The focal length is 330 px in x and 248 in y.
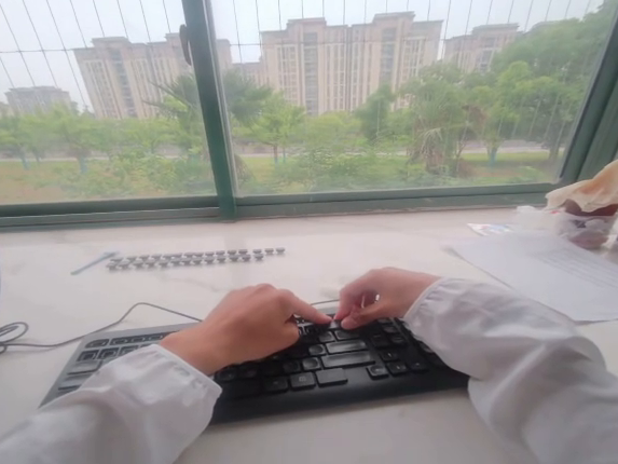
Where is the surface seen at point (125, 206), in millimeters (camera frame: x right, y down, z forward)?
(-934, -169, 1676)

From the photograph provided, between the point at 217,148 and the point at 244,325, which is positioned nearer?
the point at 244,325

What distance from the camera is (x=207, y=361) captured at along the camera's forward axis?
25.2 cm

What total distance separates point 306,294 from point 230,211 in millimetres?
464

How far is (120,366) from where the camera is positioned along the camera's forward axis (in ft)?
0.74

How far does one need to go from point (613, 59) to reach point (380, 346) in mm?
1004

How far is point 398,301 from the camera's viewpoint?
0.32m

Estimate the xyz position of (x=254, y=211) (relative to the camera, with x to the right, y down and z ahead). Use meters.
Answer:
(-0.144, -0.068, 0.882)

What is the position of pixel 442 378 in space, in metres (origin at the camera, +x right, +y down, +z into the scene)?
(0.119, 0.173, 0.293)

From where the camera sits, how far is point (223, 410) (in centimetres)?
25.8

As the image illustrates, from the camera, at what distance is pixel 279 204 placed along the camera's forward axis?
88.8 centimetres

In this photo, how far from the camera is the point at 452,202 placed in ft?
3.16

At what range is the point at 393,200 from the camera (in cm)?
93.8

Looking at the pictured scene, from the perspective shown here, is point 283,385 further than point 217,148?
No

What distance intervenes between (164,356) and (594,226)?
739 mm

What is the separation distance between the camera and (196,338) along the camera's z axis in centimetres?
25.8

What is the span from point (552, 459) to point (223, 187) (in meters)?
0.77

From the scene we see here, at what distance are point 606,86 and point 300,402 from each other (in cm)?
109.8

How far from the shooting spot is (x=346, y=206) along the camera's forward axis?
91.4 centimetres

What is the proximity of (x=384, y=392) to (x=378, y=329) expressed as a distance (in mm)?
89
